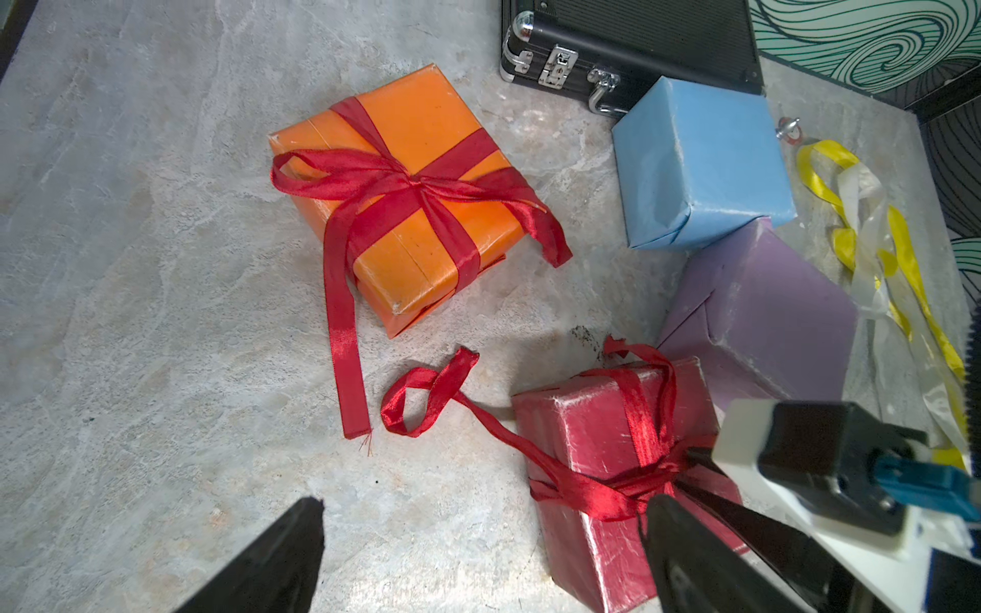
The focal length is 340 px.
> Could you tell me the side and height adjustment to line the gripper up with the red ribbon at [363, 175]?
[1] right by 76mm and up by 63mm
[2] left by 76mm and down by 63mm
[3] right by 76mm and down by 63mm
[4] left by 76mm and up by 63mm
4
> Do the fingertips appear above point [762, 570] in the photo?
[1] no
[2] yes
2
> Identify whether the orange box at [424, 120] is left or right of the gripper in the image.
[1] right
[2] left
2
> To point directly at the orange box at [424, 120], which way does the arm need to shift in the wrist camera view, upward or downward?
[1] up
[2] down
1
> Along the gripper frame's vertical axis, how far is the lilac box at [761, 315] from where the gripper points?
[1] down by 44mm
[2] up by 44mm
1
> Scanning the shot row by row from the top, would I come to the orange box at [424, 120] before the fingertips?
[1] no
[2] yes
2
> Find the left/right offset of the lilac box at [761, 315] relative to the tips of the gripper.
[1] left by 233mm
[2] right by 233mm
2
